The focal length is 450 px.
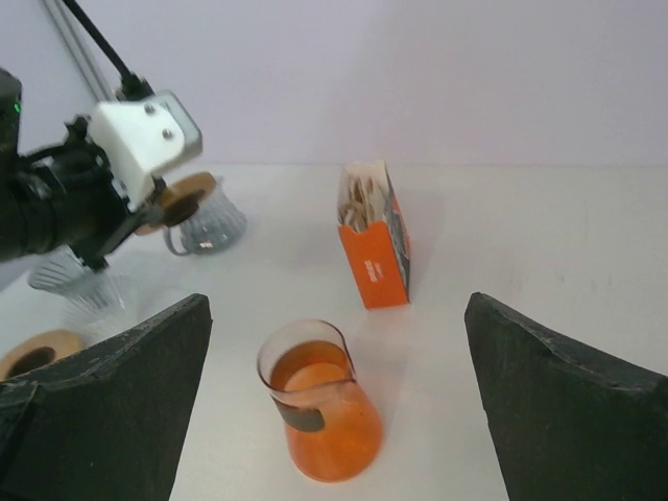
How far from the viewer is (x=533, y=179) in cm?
67.4

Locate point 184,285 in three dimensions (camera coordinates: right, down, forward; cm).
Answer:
(-21.8, 5.1, 66.1)

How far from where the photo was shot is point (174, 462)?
117 millimetres

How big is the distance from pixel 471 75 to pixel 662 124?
0.268 meters

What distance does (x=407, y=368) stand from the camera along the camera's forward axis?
1.530ft

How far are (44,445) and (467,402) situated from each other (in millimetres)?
411

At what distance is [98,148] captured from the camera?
302 millimetres

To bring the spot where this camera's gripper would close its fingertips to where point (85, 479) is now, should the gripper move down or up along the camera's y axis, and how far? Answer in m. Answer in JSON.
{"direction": "down", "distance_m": 0.022}

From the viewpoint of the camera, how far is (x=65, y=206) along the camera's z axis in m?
0.289

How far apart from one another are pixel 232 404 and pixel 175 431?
0.389 m

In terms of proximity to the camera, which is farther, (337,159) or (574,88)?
(337,159)

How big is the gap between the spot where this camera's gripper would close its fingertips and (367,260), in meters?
0.349

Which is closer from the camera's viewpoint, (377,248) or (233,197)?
(377,248)

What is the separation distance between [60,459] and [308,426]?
0.306 meters

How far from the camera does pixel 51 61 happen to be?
0.869m

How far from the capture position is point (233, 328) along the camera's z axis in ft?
1.871

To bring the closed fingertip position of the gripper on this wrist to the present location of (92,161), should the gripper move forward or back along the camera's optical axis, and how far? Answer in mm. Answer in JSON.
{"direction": "forward", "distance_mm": 156}

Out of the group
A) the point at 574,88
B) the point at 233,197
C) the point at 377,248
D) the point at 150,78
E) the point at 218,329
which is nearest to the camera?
the point at 377,248

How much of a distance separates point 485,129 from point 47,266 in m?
0.680

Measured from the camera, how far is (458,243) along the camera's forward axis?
600mm

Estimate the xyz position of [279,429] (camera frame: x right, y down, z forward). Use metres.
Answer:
(-0.054, 0.177, 0.446)

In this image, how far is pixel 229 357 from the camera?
0.534 metres

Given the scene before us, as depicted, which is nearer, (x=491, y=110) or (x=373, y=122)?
(x=491, y=110)

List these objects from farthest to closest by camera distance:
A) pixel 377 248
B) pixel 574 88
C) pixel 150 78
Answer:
pixel 150 78 → pixel 574 88 → pixel 377 248

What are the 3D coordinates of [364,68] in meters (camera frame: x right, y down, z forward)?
(0.049, -0.291, 0.716)

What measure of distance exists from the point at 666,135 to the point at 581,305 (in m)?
0.322

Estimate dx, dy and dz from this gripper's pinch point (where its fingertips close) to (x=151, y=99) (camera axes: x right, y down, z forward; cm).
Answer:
(-11.6, -11.2, 13.6)
